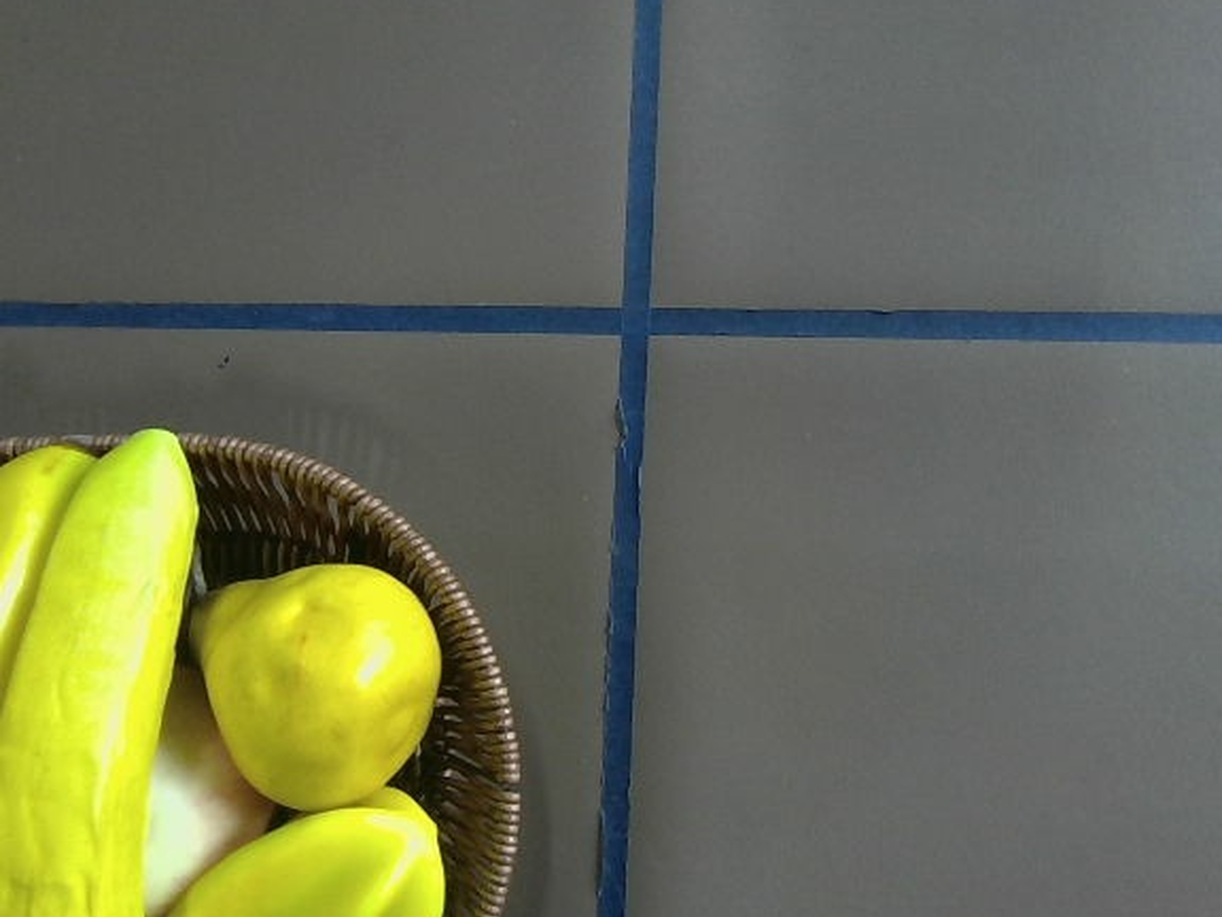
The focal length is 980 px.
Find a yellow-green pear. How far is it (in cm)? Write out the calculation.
Position in the image: (321, 682)
Edges: (297, 570), (355, 801)
Apparent size = sqrt((355 - 297)^2 + (801 - 570)^2) = 238 px
True size ≈ 7.3 cm
Depth = focal length * true size / apparent size = 980 * 7.3 / 238 = 30.1 cm
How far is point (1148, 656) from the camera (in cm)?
33.4
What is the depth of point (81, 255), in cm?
38.5
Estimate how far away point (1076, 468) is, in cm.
33.8
